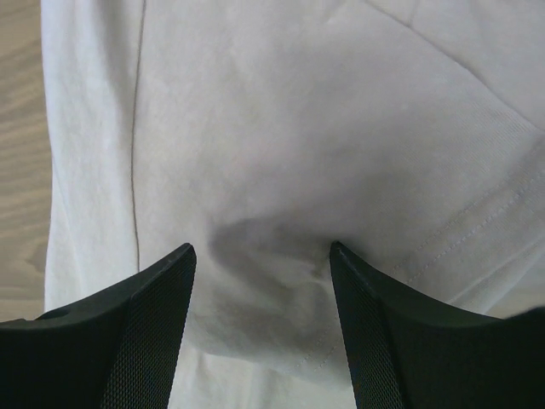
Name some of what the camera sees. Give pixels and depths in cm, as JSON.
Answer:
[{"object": "tan shirt", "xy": [289, 112], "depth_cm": 13.8}]

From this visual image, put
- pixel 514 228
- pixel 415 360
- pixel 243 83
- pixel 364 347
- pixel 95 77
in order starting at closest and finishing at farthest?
pixel 415 360 → pixel 364 347 → pixel 514 228 → pixel 243 83 → pixel 95 77

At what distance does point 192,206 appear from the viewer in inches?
6.64

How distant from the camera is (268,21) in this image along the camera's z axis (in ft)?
0.435

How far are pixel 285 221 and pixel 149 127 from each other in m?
0.085

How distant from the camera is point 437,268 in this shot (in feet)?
0.439

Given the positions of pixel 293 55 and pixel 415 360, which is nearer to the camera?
pixel 415 360

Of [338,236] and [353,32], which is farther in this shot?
[338,236]

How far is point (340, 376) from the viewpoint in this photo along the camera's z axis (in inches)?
6.66

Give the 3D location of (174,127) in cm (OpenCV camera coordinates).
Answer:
(-4.9, -3.8, 16.2)

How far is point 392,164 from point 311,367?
0.370 feet

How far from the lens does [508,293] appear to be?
0.130m

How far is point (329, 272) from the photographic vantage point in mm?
155

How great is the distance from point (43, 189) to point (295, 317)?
0.174 metres

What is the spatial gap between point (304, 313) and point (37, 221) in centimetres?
18.5

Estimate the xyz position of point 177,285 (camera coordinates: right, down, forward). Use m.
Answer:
(-0.036, 0.029, 0.123)

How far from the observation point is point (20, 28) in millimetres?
179

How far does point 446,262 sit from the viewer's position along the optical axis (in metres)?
0.131
